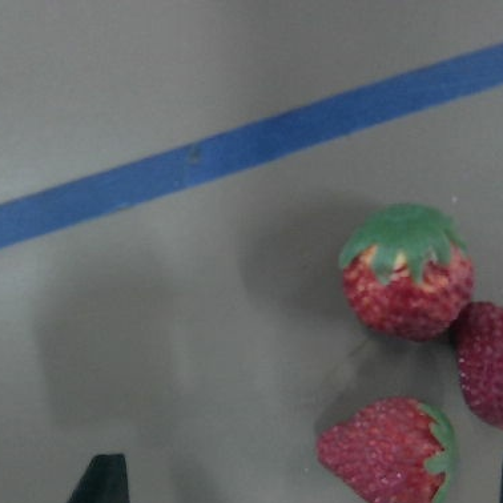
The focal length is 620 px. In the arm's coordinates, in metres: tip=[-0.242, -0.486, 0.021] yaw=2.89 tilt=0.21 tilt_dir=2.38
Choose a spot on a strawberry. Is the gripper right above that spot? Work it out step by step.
Strawberry: pixel (393, 453)
Spot straight below the gripper: (296, 429)
Gap right in the picture ~ 0.020 m
Gap up in the picture ~ 0.003 m
Picture right, in the arm's axes = (cos(yaw), sin(yaw)) = (cos(2.89), sin(2.89)) = (-0.969, 0.249)
Picture up, in the arm's axes = (-sin(yaw), cos(yaw)) = (-0.249, -0.969)
Move = gap right * picture right + gap up * picture up = 0.020 * (-0.969, 0.249) + 0.003 * (-0.249, -0.969) = (-0.020, 0.002) m
Goal = tip + move = (-0.242, -0.486) + (-0.020, 0.002) = (-0.262, -0.484) m
Length of the move = sqrt((-0.020)**2 + 0.002**2) = 0.02010 m
Lined up (within 0.02 m)? 0.02010 >= 0.02, so no
